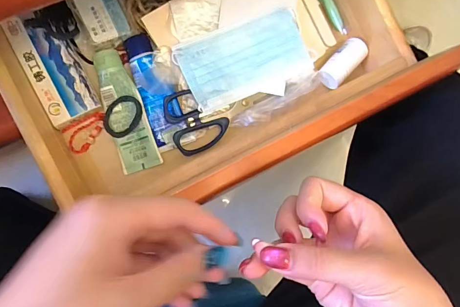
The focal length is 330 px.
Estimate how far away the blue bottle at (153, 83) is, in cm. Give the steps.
Edge pixels: (131, 36), (170, 144)
Actual span ≈ 14.9 cm
Apparent span = √((170 - 131)² + (144 - 36)²) = 115 px
Depth = focal length · actual span / apparent span = 330 · 14.9 / 115 = 42.8 cm
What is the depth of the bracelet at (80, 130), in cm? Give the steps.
Edge pixels: (62, 133), (103, 113)
Actual span ≈ 6.0 cm
Apparent span = √((103 - 62)² + (133 - 113)²) = 46 px
Depth = focal length · actual span / apparent span = 330 · 6.0 / 46 = 43.0 cm
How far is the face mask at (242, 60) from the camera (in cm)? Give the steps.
Edge pixels: (185, 83), (302, 39)
Actual span ≈ 16.5 cm
Apparent span = √((302 - 185)² + (83 - 39)²) = 125 px
Depth = focal length · actual span / apparent span = 330 · 16.5 / 125 = 43.6 cm
